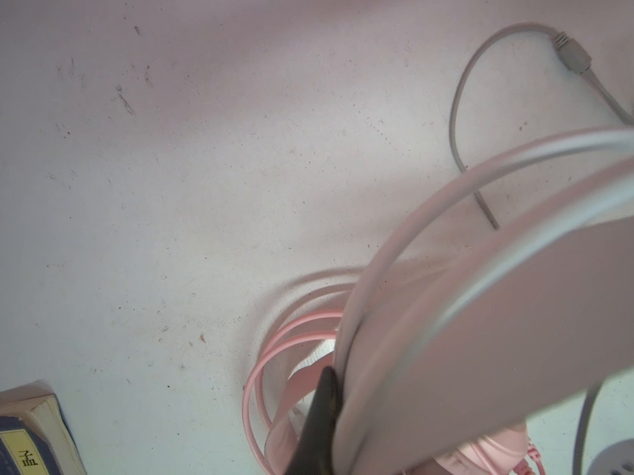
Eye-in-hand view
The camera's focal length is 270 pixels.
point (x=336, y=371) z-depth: 8.9cm
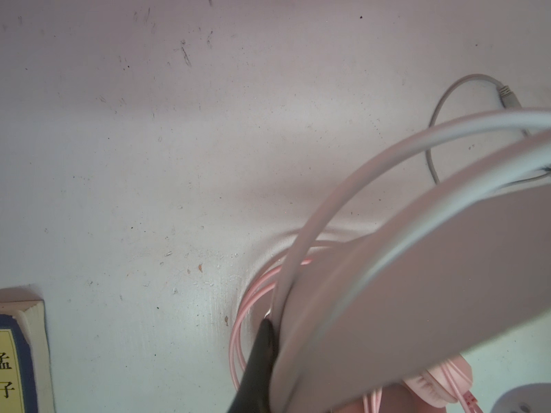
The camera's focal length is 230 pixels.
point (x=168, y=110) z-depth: 22.5cm
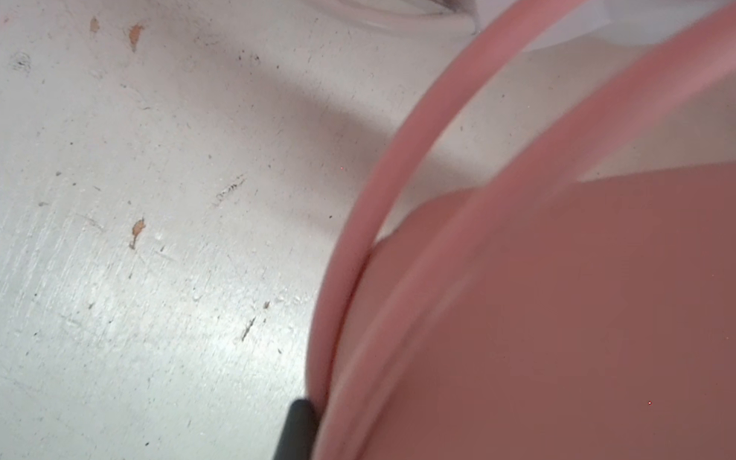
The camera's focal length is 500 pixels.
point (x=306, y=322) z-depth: 21.0cm
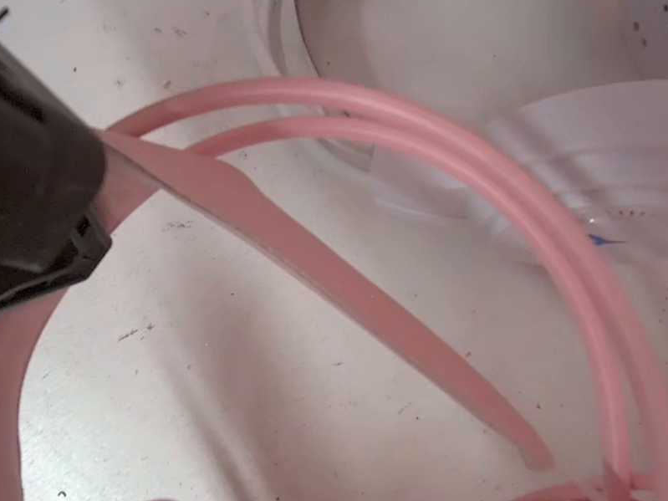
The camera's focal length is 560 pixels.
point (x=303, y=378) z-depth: 25.4cm
